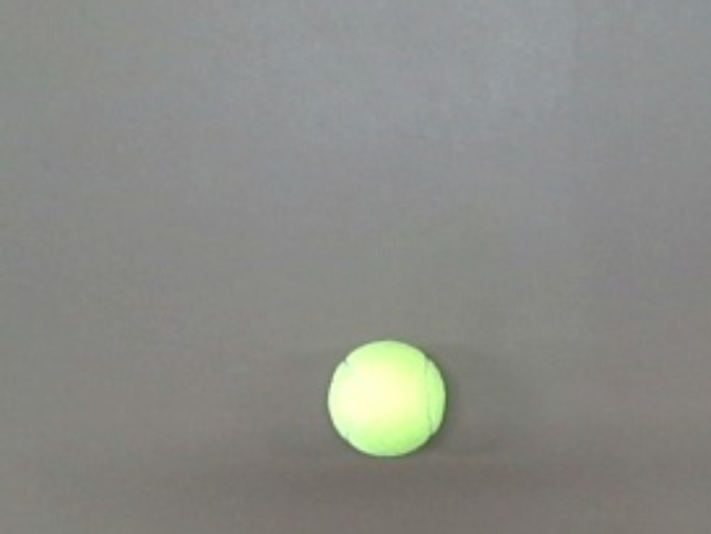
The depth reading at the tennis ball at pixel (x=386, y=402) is 55.8 cm.
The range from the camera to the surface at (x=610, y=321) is 58.9 cm.
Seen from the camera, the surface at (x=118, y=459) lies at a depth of 62.8 cm.
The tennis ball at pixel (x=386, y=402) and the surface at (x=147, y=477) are 17.0 cm apart.
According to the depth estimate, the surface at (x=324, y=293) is 60.8 cm from the camera.
